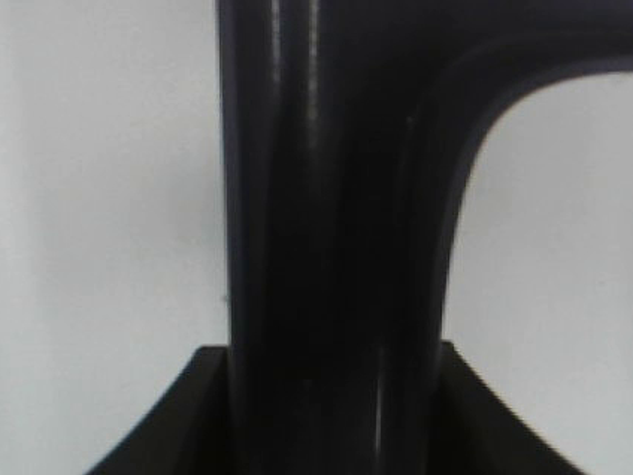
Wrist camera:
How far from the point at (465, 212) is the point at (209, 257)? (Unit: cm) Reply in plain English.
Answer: The point at (209, 257) and the point at (465, 212) sit about 7.2 centimeters from each other.
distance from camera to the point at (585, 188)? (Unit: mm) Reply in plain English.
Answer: The point at (585, 188) sits 206 millimeters from the camera.
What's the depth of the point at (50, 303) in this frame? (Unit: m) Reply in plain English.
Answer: Along the camera's viewing axis, the point at (50, 303) is 0.203 meters out.
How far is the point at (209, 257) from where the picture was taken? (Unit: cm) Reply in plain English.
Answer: The estimated depth of the point at (209, 257) from the camera is 20.3 centimeters.
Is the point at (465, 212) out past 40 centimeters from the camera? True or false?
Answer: false
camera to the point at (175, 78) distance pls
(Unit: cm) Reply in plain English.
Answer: The range from the camera to the point at (175, 78) is 18.9 centimeters.
